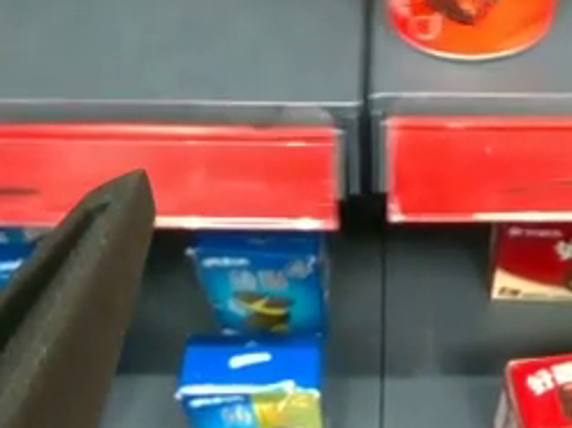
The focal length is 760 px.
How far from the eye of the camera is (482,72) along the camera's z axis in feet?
0.90

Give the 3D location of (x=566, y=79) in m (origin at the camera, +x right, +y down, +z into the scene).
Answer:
(0.103, -0.050, 0.266)

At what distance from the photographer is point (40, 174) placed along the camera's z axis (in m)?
0.30

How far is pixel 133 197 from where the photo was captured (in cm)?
11.7

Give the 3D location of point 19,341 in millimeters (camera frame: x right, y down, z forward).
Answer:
(-31, 15, 93)

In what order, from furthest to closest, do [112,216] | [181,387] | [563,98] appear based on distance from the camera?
1. [181,387]
2. [563,98]
3. [112,216]

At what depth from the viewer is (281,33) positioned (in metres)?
0.30

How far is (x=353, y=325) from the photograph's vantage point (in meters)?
0.66

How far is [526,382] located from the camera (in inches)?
19.59

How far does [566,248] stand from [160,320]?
13.75 inches

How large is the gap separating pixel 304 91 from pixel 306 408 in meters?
0.29

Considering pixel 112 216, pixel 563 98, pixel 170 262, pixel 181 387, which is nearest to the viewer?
pixel 112 216

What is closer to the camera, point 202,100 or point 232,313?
point 202,100

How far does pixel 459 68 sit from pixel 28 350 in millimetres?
221

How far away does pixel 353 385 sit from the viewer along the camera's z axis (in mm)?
621

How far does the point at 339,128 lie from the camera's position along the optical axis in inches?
10.93

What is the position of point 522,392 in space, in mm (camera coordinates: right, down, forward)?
(162, 122, 495)

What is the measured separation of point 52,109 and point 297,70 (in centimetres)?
9.1

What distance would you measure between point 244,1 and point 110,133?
0.08 metres

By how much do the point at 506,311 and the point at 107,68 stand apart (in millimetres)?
451

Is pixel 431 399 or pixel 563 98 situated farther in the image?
pixel 431 399

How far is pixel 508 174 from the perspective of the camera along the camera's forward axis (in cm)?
26.9

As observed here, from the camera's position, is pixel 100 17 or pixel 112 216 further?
pixel 100 17
